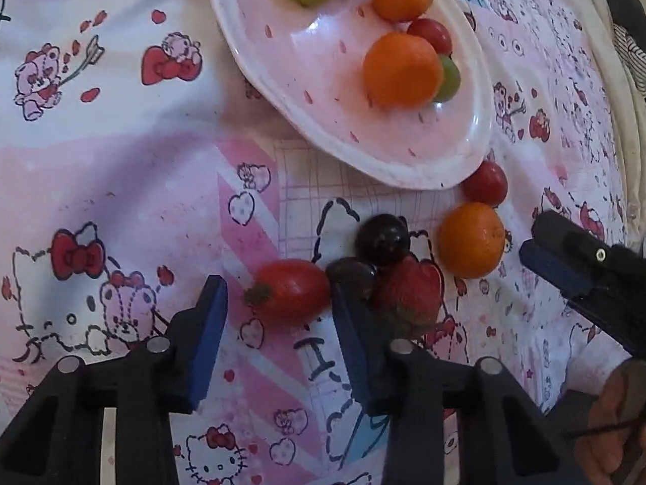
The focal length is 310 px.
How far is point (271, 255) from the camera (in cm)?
13.2
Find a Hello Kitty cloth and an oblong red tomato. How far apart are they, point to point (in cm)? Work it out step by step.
Hello Kitty cloth: pixel (74, 137), depth ≈ 9.4 cm
Oblong red tomato: pixel (289, 289), depth ≈ 11.4 cm
Offset in the image plane ≈ 9.7 cm
Depth offset = 11.4 - 9.4 = 2.0 cm
Total distance = √(offset in the image plane² + depth offset²) = √(9.7² + 2.0²) = 9.9 cm
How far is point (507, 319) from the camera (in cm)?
16.9
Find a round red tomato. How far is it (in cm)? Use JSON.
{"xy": [486, 182], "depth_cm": 15.9}
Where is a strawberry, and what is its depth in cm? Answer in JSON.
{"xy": [410, 292], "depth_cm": 12.7}
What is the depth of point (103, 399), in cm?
6.2
